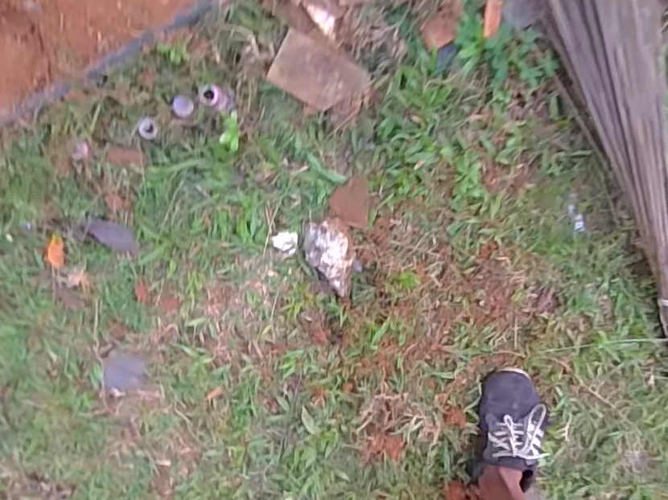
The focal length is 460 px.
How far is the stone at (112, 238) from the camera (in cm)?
75.0
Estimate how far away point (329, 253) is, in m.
0.748
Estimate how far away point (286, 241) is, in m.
0.776
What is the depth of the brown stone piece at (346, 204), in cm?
76.0
